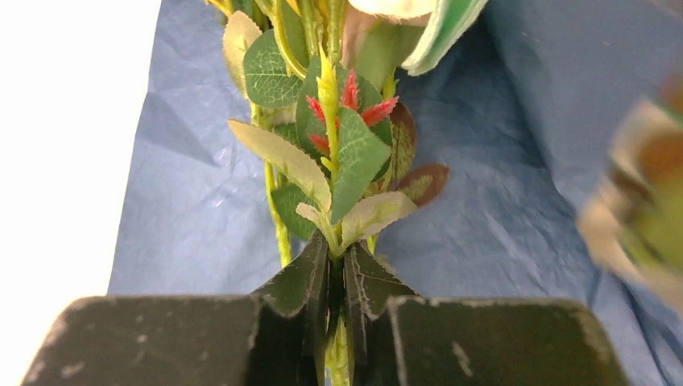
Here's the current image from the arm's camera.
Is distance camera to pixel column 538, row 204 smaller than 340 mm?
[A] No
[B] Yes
B
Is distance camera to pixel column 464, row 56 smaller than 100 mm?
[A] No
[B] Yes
A
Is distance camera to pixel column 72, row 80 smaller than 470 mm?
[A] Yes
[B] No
A
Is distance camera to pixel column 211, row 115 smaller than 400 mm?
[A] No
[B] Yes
B
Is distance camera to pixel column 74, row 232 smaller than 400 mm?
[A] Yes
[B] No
A
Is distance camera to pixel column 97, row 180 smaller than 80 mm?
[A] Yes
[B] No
B
